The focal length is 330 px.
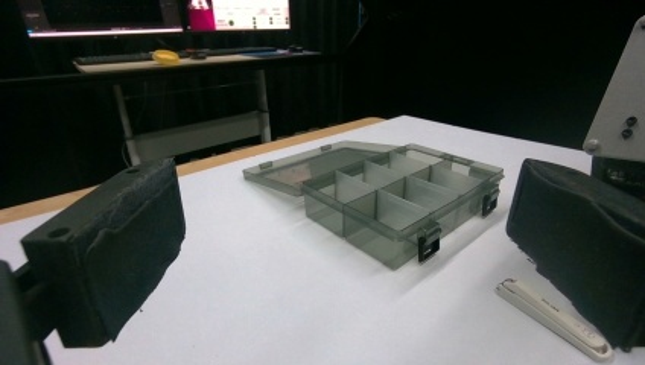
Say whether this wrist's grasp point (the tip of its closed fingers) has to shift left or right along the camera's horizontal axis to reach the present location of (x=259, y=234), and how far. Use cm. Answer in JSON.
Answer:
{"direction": "left", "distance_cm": 7.0}

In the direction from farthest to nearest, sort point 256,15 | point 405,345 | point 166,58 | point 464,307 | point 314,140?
point 256,15, point 166,58, point 314,140, point 464,307, point 405,345

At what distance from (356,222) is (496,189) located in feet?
0.574

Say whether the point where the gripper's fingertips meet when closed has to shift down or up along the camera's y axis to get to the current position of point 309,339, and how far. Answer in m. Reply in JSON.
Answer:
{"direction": "down", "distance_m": 0.112}

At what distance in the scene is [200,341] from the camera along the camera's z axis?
0.224 metres

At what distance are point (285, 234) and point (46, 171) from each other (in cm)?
186.9

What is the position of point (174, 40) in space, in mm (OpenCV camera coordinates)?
(-691, -663, 1526)

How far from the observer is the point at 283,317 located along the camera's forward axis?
0.242m

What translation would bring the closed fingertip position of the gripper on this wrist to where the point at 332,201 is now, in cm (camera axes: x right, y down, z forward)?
(0.5, 2.3, 21.1)

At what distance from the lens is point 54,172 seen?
1.656 metres

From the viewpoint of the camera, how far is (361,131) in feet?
2.314

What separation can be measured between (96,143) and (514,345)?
2.036m

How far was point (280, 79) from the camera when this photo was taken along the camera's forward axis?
1.980 meters

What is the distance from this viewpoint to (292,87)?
2.039m

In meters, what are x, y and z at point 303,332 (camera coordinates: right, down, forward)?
(-0.013, 0.105, 0.230)

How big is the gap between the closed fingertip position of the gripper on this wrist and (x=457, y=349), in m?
0.178

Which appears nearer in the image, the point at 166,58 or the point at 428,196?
the point at 428,196

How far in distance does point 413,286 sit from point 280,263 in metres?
0.116

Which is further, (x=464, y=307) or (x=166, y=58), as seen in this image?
(x=166, y=58)

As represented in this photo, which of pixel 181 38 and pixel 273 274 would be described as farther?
pixel 181 38

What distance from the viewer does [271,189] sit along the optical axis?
0.438 m

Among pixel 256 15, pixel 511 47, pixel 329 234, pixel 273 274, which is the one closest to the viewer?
pixel 273 274

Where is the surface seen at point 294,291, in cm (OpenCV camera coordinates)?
(-2.3, 8.8, 26.7)

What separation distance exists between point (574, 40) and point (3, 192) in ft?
7.475

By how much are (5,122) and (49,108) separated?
174 millimetres

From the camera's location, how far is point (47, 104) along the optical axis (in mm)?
1559

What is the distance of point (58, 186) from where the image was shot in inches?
66.34
